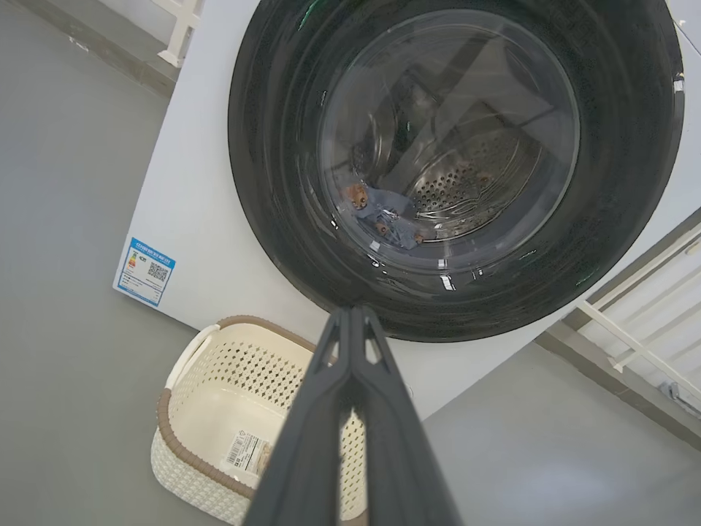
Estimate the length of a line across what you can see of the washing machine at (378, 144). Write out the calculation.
Actual size: about 57.9 cm
Edges: (183, 68), (646, 249)
Apparent size = sqrt((646 - 183)^2 + (249 - 68)^2) = 497 px
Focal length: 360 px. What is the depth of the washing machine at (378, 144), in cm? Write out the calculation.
Depth = focal length * actual size / apparent size = 360 * 57.9 / 497 = 41.9 cm
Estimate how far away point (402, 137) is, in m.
0.436
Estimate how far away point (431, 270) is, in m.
0.485
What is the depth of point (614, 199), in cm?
37.4
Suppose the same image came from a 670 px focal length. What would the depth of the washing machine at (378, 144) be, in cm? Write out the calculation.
Depth = focal length * actual size / apparent size = 670 * 57.9 / 497 = 78.1 cm
